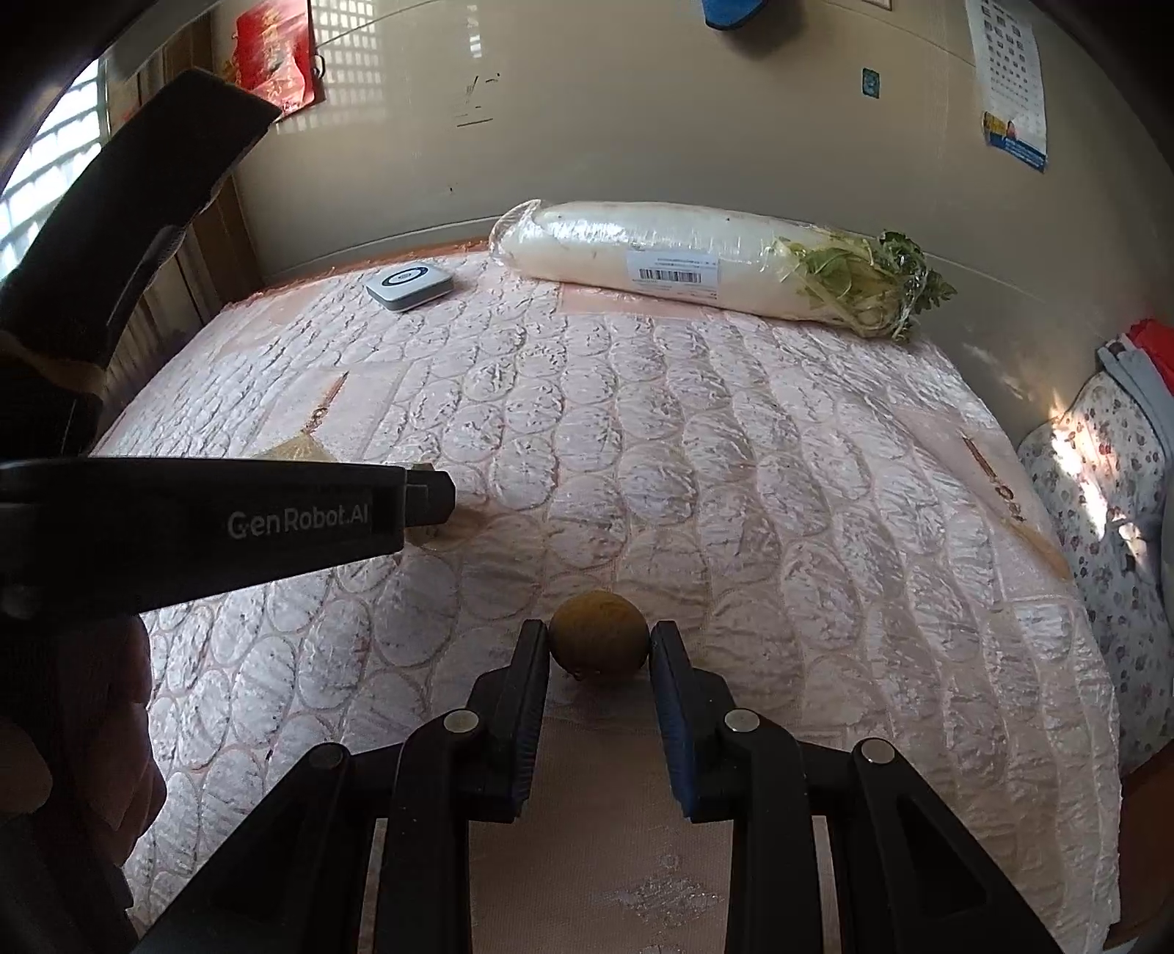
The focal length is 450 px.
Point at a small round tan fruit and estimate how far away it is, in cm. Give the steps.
Pixel: (596, 630)
Endpoints: (598, 591), (598, 677)
Size in the image = 677 - 591 = 86 px
Real size ≈ 2.3 cm
Distance from the camera = focal length * real size / size in the image = 450 * 2.3 / 86 = 12.0 cm
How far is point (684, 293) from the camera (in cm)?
26.7
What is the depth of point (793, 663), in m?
0.126
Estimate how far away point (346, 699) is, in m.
0.127
